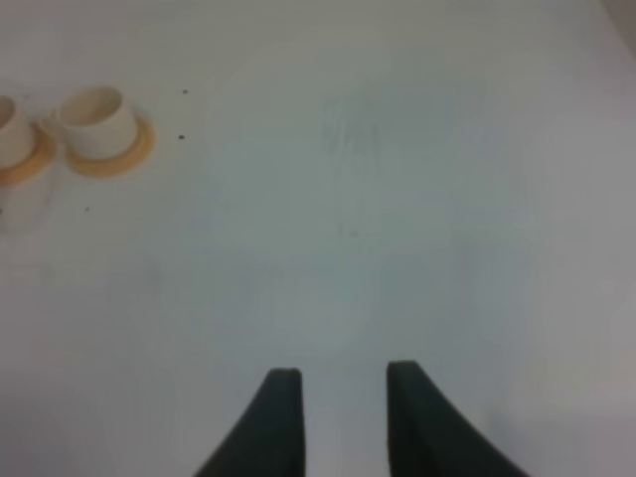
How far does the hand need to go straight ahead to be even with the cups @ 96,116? Looks like 37.4 cm.
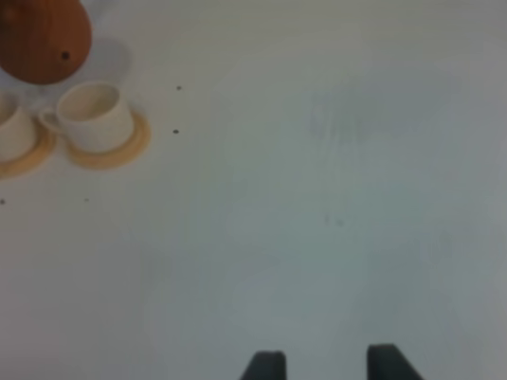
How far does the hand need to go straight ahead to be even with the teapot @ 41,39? Looks like 38.4 cm.
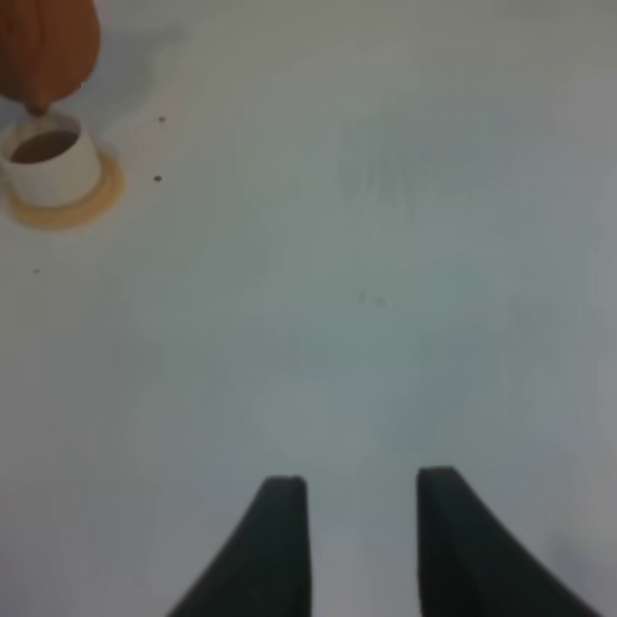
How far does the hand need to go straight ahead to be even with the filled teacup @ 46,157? Looks like 36.9 cm.
